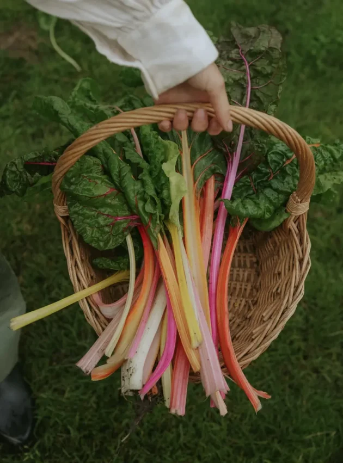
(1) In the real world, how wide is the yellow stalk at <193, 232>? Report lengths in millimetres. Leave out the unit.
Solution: 19
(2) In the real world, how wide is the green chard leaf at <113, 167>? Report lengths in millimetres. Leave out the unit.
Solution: 101
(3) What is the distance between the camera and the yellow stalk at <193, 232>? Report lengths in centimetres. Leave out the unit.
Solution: 81.7
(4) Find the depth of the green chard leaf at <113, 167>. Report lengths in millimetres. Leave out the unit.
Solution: 785
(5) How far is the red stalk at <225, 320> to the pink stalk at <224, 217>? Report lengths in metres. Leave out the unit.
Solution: 0.138
